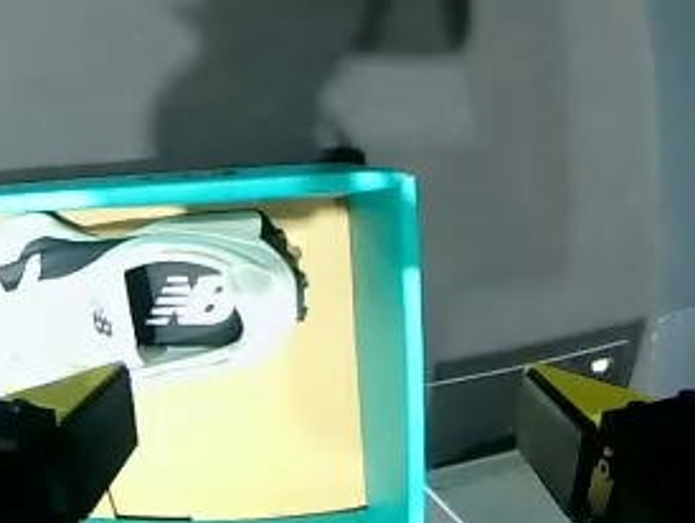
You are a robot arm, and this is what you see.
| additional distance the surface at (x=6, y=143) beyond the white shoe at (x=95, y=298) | 6.7 cm |
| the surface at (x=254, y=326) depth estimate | 27.8 cm |
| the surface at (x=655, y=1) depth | 117.9 cm |
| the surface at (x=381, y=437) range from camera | 34.1 cm |
